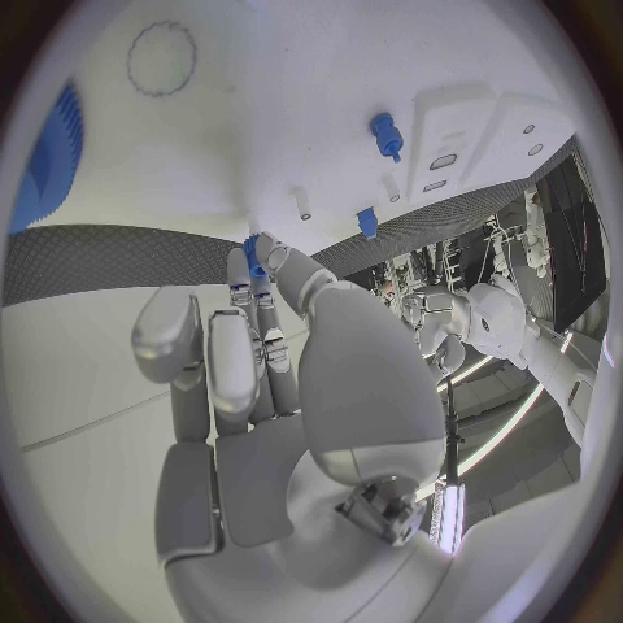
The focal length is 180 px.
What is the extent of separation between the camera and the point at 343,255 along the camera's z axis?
13.20 inches

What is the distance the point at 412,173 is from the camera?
0.365ft

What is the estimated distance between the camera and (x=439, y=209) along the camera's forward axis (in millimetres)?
213

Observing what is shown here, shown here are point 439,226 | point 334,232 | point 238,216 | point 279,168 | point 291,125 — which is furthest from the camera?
point 439,226

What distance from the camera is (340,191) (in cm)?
13.1

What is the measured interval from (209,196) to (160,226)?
4.0 cm

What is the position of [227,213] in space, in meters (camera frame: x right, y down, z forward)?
(-0.055, -0.056, 0.112)

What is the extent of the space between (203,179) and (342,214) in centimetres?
13.5

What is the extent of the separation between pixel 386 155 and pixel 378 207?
0.104 m

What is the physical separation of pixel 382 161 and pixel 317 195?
0.178ft

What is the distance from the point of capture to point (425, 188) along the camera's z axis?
0.132 m

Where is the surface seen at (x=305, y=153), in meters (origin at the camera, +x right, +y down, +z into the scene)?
(0.000, -0.073, 0.086)

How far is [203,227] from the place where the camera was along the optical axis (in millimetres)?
114

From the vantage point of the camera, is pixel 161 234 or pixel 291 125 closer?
pixel 291 125

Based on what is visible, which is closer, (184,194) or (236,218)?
(184,194)

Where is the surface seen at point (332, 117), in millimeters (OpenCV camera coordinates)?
(14, -77, 66)

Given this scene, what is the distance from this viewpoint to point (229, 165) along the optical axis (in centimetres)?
7.6

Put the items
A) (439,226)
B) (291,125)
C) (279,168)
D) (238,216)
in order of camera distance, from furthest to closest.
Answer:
1. (439,226)
2. (238,216)
3. (279,168)
4. (291,125)

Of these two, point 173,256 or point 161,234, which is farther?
point 173,256

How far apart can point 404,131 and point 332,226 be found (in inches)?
4.76

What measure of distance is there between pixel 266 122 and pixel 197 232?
88 millimetres

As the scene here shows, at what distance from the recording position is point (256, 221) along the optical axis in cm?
13.5

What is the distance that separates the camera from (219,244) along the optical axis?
15.7 cm
